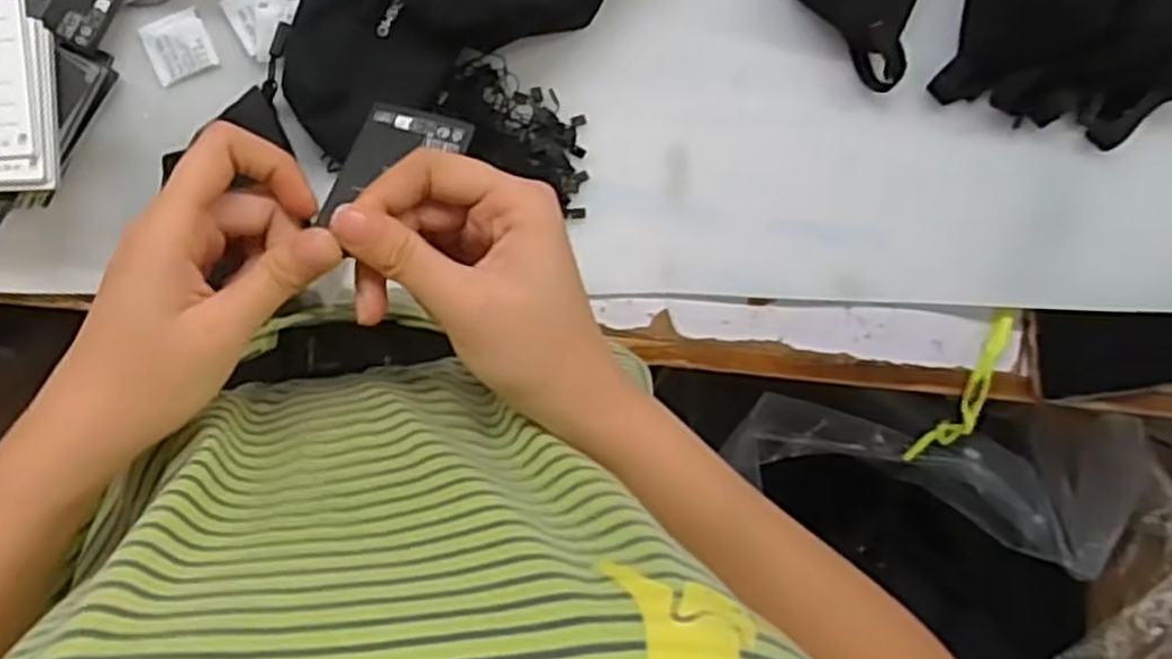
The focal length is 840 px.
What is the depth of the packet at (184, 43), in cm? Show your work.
Edge pixels: (165, 15), (191, 78)
Physical size ~ 4.4 cm
Size in the image = sqrt((191 - 165)**2 + (78 - 15)**2) = 68 px
Distance = focal length * physical size / size in the image = 840 * 4.4 / 68 = 54.4 cm
